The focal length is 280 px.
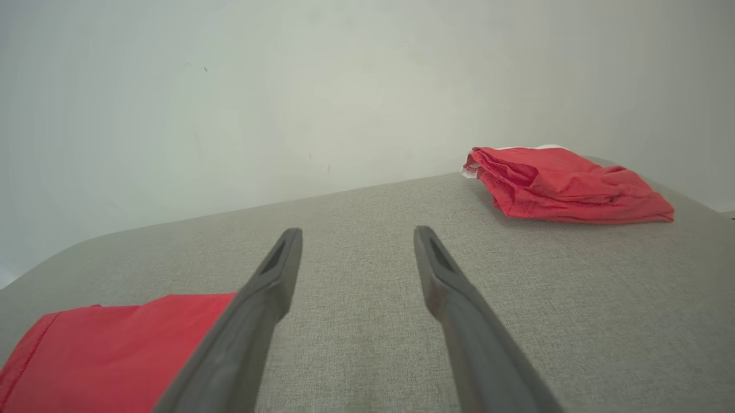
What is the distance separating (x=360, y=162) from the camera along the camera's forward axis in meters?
0.628

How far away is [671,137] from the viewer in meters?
0.577

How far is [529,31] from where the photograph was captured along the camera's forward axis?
0.504m

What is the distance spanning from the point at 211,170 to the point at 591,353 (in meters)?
0.724

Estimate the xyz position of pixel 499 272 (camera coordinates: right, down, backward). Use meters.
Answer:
(0.113, 0.038, -0.243)

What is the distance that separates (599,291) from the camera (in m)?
0.211

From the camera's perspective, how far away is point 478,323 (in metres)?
0.071

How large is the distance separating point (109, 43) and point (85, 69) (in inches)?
3.38

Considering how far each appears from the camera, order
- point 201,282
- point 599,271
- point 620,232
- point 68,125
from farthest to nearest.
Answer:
point 68,125
point 201,282
point 620,232
point 599,271

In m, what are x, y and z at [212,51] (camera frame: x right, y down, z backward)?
(-0.301, -0.343, -0.534)

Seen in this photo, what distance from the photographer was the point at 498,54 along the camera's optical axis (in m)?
0.523

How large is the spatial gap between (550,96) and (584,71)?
0.070m

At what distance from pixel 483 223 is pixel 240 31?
1.823ft

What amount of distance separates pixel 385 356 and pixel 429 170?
0.500 meters

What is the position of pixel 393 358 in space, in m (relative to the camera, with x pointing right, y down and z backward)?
(0.017, 0.091, -0.197)

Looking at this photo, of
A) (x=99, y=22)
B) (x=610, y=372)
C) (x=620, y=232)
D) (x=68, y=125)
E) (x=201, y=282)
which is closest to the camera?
(x=610, y=372)

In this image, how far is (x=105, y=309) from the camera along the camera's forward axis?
0.254m

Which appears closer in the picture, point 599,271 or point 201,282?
point 599,271

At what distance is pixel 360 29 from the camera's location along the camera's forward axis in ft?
1.678

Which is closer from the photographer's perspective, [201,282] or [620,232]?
[620,232]

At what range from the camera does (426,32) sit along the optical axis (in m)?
0.511

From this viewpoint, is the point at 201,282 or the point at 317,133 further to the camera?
the point at 317,133

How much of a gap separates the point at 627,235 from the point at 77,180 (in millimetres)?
1049
